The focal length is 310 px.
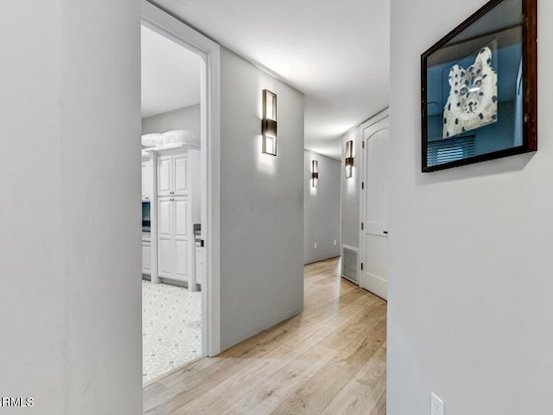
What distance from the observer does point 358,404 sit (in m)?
1.83

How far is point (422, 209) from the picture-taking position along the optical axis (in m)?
1.32

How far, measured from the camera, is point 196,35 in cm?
233

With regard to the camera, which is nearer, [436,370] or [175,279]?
[436,370]

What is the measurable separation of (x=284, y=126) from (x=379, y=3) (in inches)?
58.9

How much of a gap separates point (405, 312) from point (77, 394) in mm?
1258

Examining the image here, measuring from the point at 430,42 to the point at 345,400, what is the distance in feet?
6.35

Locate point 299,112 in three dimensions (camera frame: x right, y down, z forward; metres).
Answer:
(0.26, -1.07, 3.57)

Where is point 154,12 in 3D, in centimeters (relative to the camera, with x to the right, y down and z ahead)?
(-79, -126, 205)

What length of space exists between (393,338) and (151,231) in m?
3.94

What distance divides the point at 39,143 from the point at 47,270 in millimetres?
293

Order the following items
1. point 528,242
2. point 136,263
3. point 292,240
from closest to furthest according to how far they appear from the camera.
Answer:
point 528,242 < point 136,263 < point 292,240

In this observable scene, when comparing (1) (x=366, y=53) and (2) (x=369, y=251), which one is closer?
(1) (x=366, y=53)

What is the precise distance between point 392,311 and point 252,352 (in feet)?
4.59

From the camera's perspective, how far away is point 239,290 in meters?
2.71

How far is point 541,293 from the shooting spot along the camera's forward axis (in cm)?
82

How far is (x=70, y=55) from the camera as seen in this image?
0.78m

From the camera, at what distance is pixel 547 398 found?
2.67 ft

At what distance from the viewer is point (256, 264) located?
2902mm

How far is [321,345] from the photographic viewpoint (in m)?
2.66

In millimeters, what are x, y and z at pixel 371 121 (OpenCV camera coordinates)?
(1370, -1230, 4506)

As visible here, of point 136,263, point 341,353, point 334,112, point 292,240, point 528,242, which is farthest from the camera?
point 334,112

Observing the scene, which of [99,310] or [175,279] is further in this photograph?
[175,279]
